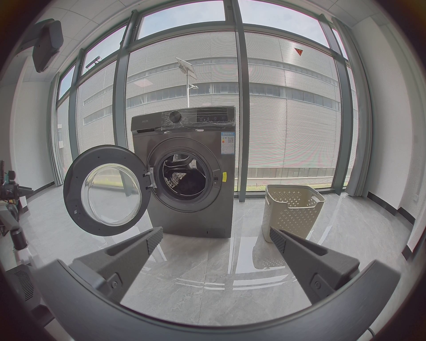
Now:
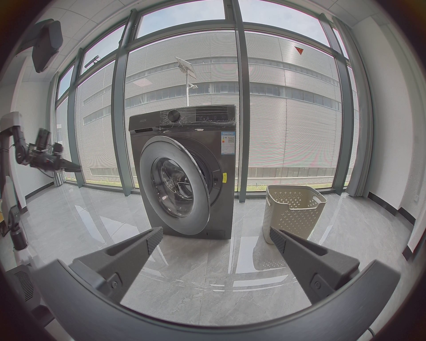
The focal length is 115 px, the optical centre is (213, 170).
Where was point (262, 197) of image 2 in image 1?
[261, 197]
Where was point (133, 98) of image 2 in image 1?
[134, 98]
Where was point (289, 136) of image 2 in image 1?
[289, 135]
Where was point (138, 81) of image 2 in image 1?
[139, 81]
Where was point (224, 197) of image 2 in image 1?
[224, 196]
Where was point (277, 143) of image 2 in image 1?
[277, 143]
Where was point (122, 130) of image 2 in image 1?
[123, 130]
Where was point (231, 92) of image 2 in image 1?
[231, 93]
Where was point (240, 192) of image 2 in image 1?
[240, 192]
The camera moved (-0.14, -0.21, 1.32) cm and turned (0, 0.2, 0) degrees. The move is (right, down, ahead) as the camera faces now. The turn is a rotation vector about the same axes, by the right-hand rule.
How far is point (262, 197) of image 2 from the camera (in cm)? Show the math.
Match in image 1: (261, 197)
Lens distortion: small
With the camera's turn undone = (261, 197) rotated by (0, -0.2, 0) degrees = (261, 197)
Disparity in x = 261 − 262 = -1 px, too small to triangulate
Depth by eye ≈ 126.4 cm
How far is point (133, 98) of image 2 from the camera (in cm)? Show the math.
Match in image 1: (134, 98)
Lens distortion: too large to triangulate
Depth by eye ≈ 109.7 cm
